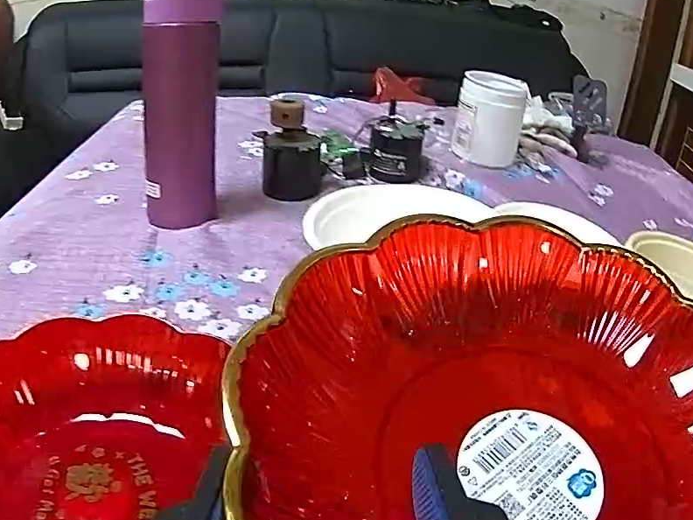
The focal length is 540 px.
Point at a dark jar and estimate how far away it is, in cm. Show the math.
Location: (291, 156)
Edge pixels: (287, 95), (296, 201)
Apparent size = √((296 - 287)² + (201 - 95)²) = 106 px
Physical size ≈ 10.4 cm
Distance from the camera = focal length · physical size / apparent size = 540 · 10.4 / 106 = 53.0 cm
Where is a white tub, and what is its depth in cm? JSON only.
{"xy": [490, 116], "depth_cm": 59.4}
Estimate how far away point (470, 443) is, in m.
0.145
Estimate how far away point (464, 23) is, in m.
1.467
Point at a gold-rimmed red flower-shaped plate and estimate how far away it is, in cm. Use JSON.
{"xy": [510, 357], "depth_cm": 16.7}
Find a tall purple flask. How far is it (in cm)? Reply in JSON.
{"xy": [182, 94], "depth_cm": 39.3}
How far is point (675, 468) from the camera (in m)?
0.139
